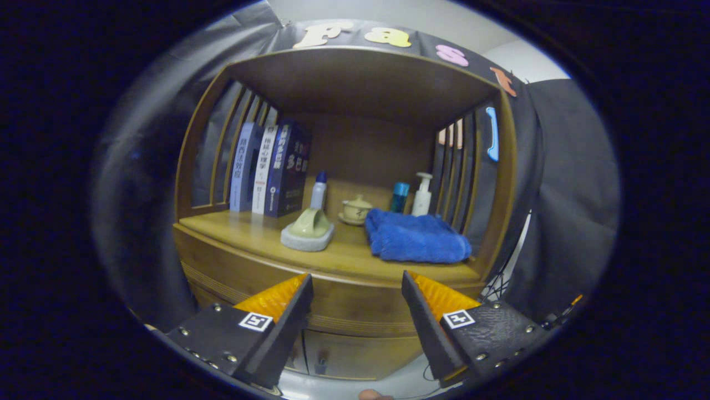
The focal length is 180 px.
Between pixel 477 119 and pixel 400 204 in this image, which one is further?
pixel 400 204

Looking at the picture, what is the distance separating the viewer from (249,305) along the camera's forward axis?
8.0 centimetres

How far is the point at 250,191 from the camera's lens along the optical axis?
404 mm

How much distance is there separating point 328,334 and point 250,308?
0.642 ft

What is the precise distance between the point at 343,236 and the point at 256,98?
494 millimetres

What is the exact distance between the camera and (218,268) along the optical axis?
202mm

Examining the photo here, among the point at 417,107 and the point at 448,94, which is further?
the point at 417,107

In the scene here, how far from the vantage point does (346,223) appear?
18.41 inches

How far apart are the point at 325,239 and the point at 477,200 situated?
24.32 inches

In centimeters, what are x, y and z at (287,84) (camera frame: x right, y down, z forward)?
(-18.1, -34.9, 32.3)

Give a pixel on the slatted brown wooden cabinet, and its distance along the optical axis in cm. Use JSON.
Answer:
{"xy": [355, 333], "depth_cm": 20.7}

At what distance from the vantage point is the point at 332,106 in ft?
1.515

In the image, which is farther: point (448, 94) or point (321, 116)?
point (321, 116)

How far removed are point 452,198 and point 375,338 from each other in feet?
1.223

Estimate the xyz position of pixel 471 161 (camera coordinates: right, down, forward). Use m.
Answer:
(0.243, -0.113, 0.332)

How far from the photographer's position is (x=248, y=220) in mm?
332

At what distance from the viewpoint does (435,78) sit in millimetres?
235

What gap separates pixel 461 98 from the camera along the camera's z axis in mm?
278
